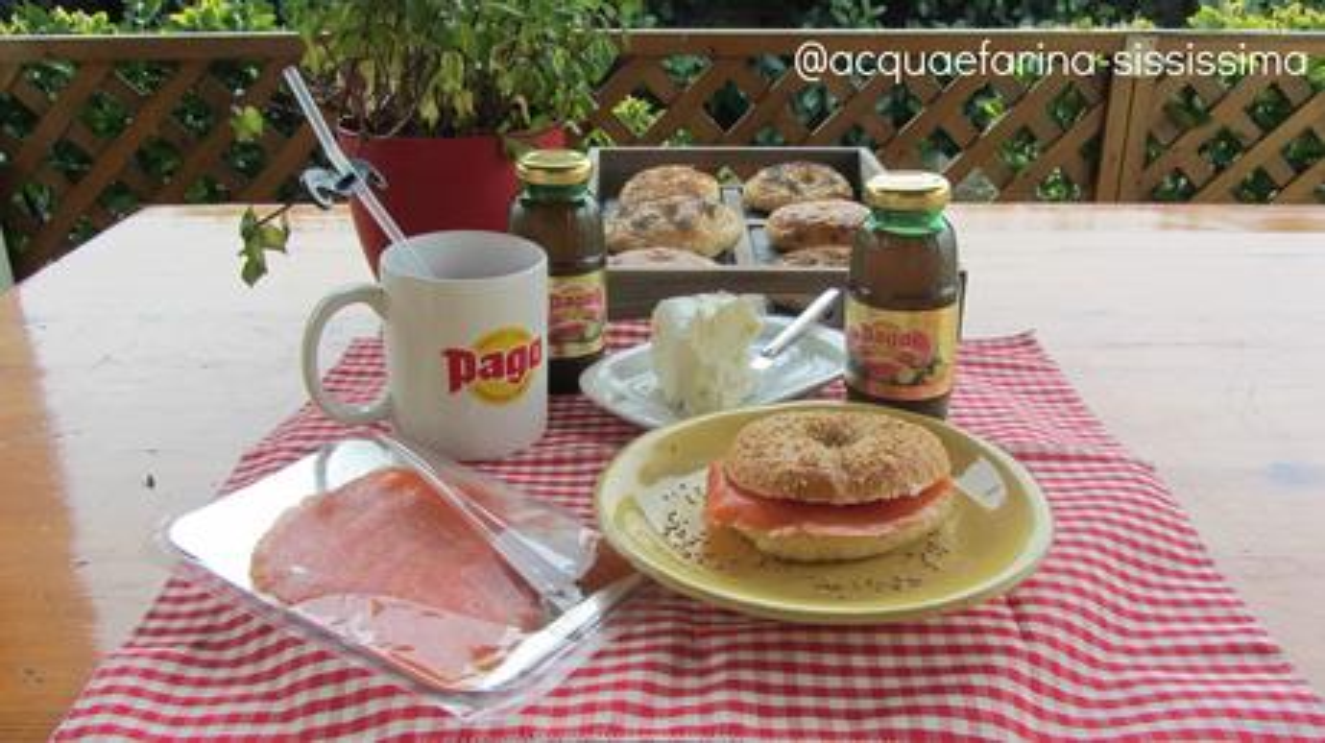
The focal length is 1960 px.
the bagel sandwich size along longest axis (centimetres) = 11.5
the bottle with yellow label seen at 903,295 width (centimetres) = 6.0
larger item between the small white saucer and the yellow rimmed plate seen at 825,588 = yellow rimmed plate
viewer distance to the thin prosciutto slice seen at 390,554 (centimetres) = 93.1
